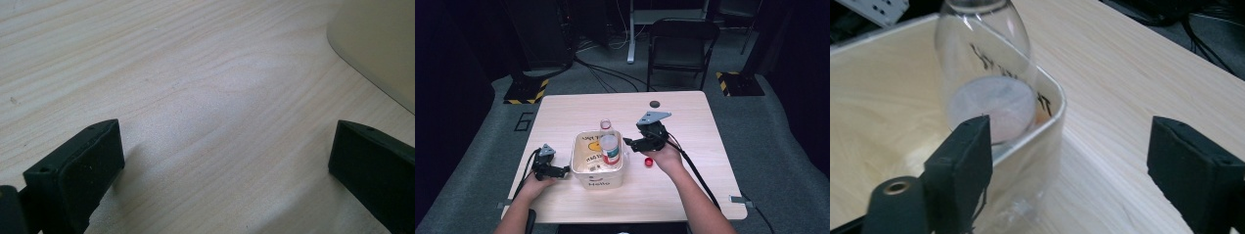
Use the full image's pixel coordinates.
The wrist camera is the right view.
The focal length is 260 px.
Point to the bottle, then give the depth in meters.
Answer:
(984, 80), 0.140 meters

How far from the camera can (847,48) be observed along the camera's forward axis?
0.665ft

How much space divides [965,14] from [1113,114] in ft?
0.886

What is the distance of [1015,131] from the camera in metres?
0.163

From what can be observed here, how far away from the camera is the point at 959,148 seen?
76mm

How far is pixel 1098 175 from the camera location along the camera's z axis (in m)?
0.290

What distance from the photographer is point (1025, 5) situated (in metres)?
0.532

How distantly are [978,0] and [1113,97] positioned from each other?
11.36 inches

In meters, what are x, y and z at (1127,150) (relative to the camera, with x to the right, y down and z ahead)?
(0.109, 0.040, 0.312)

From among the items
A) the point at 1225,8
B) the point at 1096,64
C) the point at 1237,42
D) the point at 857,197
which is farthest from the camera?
the point at 1225,8

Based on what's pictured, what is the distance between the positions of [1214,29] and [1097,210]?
1844 millimetres

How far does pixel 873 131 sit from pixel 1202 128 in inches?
15.01

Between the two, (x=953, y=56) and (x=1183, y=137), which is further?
(x=953, y=56)

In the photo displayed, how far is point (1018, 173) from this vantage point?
0.164 metres

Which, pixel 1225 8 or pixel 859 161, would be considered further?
pixel 1225 8

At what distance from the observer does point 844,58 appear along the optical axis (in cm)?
20.4

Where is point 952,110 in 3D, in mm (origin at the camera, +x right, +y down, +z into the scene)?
(-49, -4, 154)

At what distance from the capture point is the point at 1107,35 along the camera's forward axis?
466 mm
